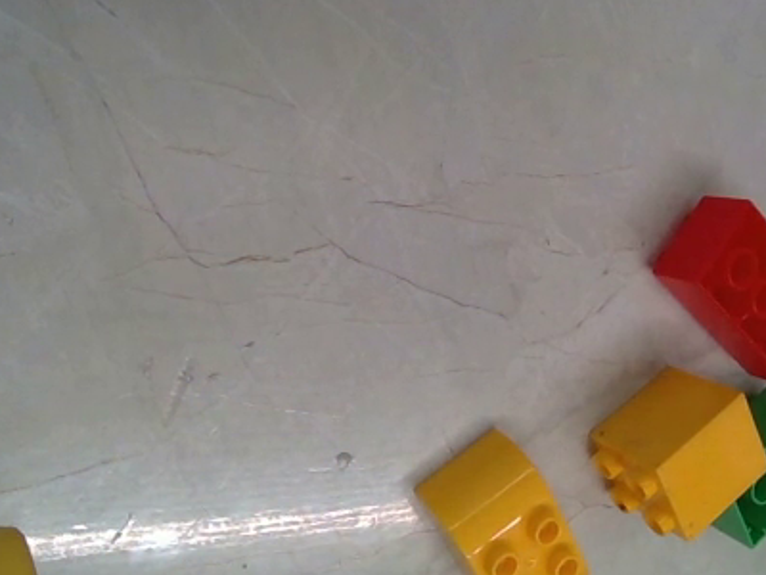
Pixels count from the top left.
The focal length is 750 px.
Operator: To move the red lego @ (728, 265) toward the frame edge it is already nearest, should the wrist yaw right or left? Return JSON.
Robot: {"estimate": "left"}
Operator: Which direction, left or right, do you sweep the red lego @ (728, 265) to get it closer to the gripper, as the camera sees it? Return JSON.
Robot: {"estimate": "left"}
